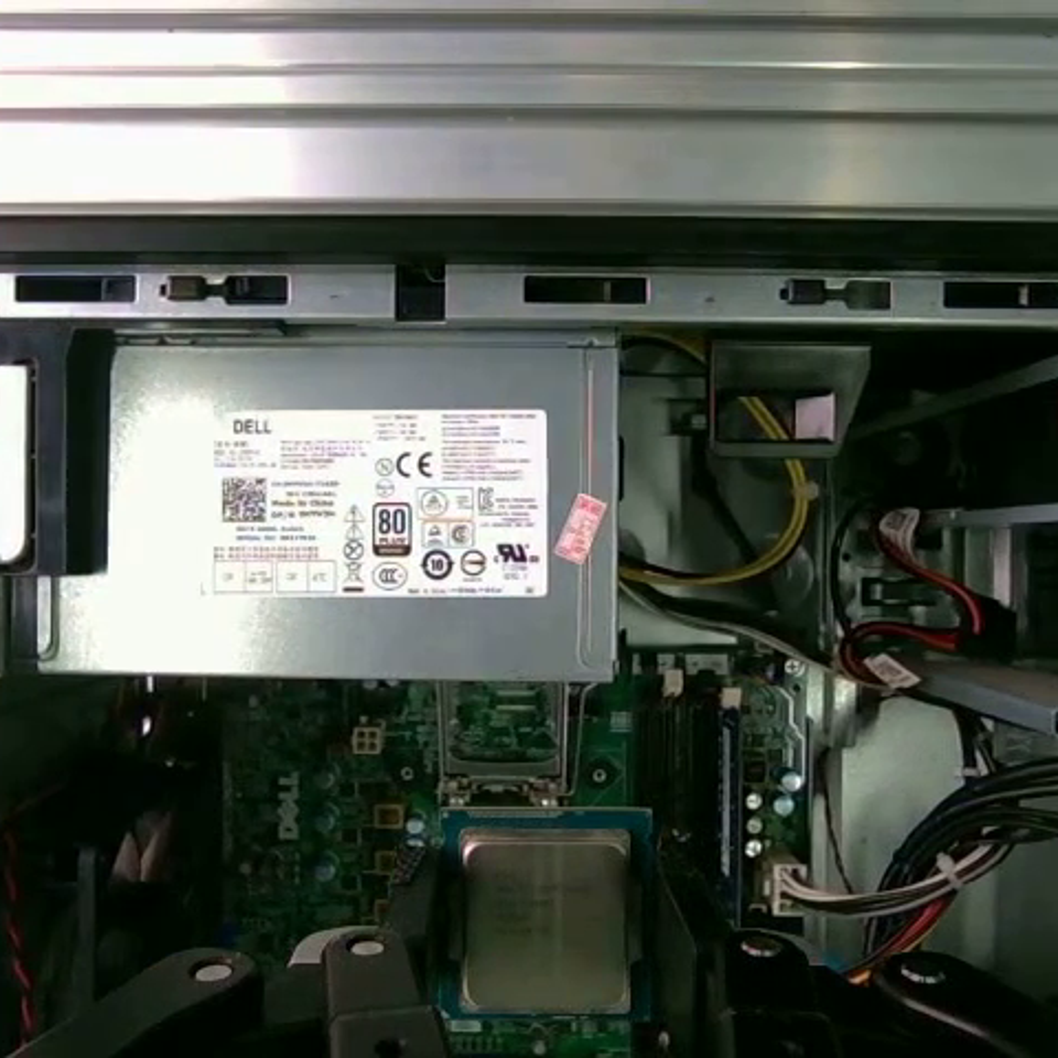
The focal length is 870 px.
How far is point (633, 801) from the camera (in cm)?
33.9
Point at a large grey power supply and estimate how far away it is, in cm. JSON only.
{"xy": [347, 505], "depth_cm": 19.9}
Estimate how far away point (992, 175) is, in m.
0.36
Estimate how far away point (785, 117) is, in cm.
35.9
